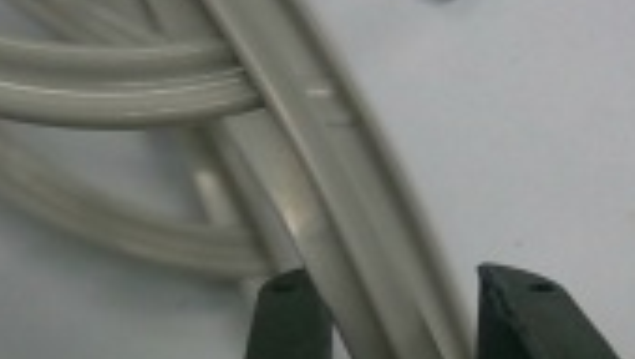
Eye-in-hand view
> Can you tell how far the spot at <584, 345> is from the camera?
82 millimeters from the camera.
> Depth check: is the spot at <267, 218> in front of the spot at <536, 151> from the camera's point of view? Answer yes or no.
yes
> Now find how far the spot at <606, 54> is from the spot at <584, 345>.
Somewhere around 126 millimeters.
